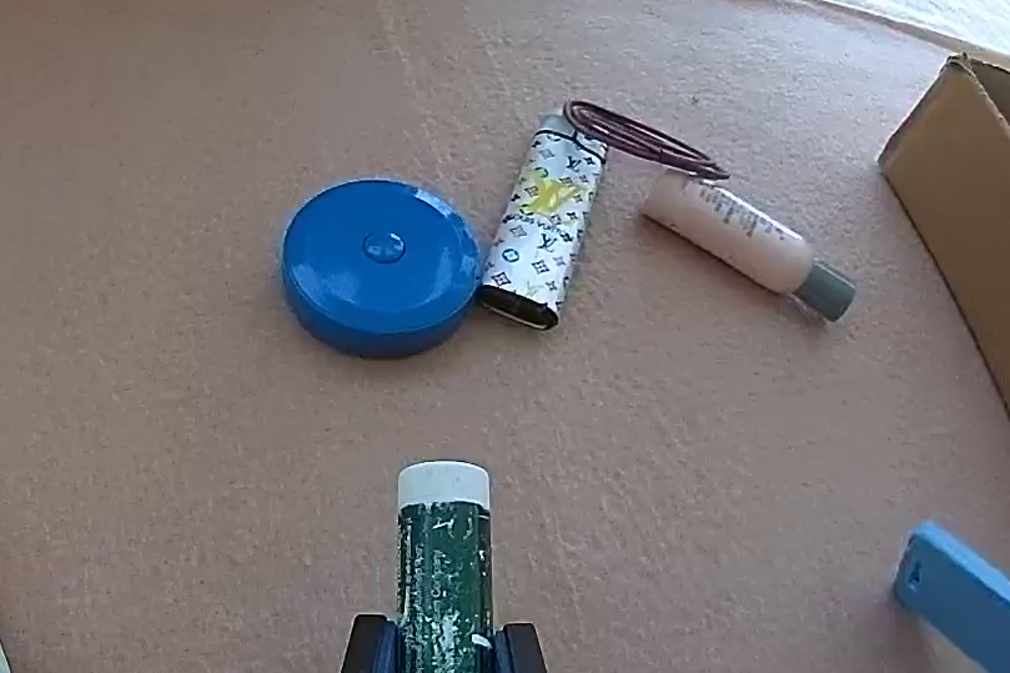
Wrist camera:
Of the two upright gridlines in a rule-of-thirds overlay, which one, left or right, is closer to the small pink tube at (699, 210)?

right

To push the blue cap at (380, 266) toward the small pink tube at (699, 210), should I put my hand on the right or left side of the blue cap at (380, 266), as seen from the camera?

left

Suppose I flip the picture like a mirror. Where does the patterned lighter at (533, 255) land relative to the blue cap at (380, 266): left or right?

left

